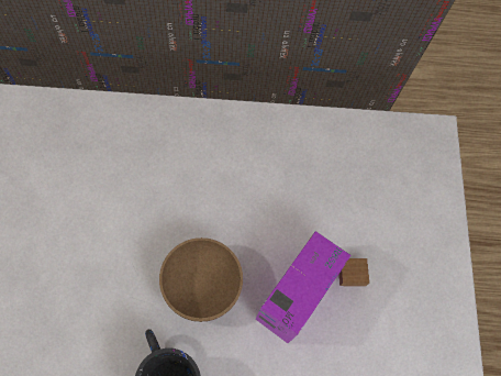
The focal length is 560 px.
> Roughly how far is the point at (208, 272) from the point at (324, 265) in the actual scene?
Around 17 cm.
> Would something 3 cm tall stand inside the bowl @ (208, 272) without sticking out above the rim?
Yes.
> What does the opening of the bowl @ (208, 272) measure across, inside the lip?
Around 10 cm.
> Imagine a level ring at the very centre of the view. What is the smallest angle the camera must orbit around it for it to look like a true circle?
Around 22 degrees.
